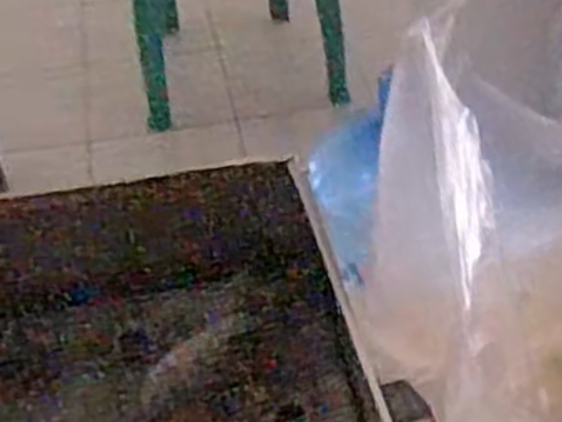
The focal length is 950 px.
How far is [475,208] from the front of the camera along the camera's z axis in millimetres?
329

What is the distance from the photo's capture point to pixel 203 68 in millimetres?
2272

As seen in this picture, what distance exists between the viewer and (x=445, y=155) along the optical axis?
13.10 inches

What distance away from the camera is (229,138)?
7.330 feet

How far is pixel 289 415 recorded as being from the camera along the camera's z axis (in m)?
0.486

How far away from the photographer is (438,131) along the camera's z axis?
33.8cm

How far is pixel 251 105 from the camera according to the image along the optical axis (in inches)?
89.00
